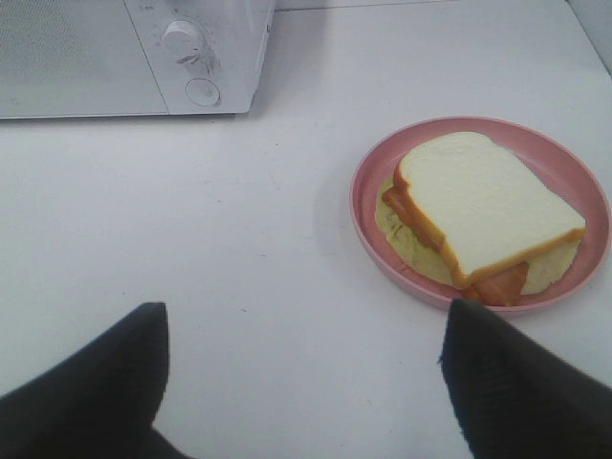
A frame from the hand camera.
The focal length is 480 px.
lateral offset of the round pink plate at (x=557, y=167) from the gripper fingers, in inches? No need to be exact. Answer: right: 9 in
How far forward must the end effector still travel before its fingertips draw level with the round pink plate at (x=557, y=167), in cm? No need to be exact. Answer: 32 cm
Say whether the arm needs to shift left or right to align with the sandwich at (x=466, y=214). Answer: right
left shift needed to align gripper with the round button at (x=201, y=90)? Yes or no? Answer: yes
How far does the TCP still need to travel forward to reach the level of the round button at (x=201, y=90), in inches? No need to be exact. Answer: 17 in
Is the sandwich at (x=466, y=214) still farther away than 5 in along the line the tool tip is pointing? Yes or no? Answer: yes
